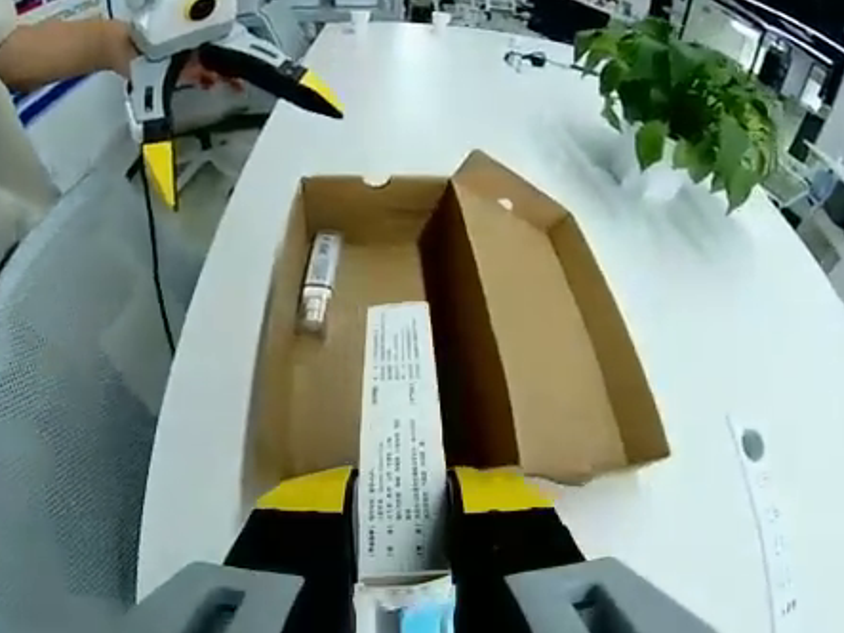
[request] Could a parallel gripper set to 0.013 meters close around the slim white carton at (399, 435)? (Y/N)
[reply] N
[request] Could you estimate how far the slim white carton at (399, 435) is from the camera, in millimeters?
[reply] From the lens, the slim white carton at (399, 435) is about 123 millimeters away.
